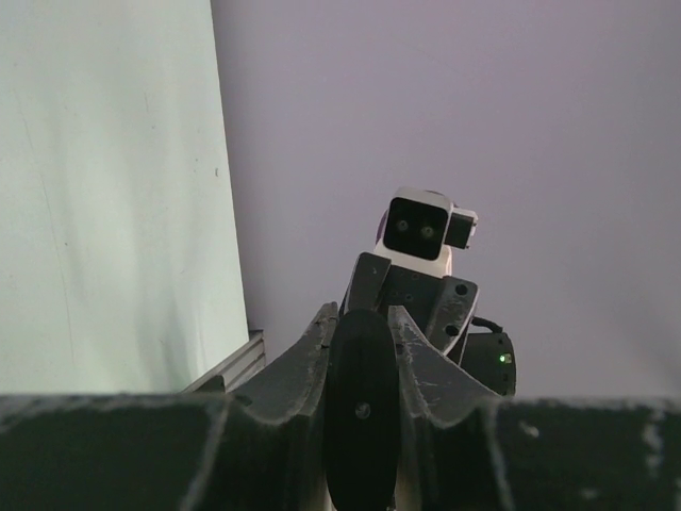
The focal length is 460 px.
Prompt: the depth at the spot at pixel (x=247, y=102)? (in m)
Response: 0.900

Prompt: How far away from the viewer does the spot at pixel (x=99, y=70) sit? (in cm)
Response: 52.8

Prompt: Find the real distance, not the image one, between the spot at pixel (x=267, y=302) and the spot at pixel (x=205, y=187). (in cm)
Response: 27.3

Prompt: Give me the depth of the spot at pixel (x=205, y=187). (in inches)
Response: 30.2

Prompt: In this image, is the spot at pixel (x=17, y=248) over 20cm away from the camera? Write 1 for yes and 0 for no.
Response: 1

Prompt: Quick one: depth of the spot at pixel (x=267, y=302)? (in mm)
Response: 929

